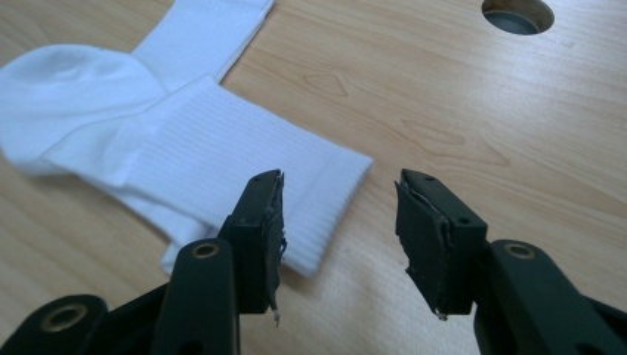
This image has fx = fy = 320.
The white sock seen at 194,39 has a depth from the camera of 8.9 inches.
